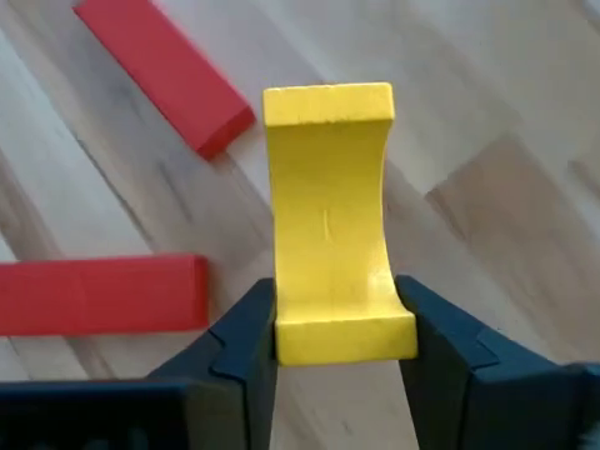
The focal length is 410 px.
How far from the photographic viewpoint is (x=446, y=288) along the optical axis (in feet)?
0.447

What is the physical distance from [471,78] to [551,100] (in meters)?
0.029

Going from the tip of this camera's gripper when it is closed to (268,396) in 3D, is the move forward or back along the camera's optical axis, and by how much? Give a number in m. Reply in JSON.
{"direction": "back", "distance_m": 0.021}

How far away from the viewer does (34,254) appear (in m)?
0.150

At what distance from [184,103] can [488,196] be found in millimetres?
110

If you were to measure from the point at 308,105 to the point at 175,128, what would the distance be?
0.070 metres

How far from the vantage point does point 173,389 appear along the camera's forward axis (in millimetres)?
38

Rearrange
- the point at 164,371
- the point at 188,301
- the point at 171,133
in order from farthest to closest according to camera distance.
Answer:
1. the point at 171,133
2. the point at 188,301
3. the point at 164,371

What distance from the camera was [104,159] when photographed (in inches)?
6.06

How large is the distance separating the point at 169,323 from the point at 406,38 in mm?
133

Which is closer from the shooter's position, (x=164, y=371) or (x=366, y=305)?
(x=164, y=371)

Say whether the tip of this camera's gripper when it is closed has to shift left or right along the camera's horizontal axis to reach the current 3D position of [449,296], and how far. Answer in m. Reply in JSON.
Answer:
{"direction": "right", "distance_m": 0.041}

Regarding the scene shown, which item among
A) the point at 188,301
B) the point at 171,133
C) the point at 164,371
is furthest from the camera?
the point at 171,133

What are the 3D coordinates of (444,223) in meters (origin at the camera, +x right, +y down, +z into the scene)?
(0.050, -0.001, 0.140)

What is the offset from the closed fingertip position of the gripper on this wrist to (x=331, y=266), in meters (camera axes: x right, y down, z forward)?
(-0.002, -0.010, -0.018)

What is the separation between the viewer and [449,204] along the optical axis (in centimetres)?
14.1

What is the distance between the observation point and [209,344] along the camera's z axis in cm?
7.0

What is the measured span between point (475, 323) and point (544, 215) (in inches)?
3.12

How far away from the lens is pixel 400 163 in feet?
0.474

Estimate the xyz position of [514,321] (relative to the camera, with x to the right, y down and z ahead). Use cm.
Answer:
(7.0, 3.2, 13.3)

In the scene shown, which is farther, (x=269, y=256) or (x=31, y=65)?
(x=31, y=65)

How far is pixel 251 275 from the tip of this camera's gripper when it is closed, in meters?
0.042

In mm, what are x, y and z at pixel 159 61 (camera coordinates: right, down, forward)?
(-50, -58, 142)

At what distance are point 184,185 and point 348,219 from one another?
78 millimetres

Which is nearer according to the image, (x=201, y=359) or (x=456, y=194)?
(x=201, y=359)

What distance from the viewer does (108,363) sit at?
0.141 metres

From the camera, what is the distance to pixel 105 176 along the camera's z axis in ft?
0.502
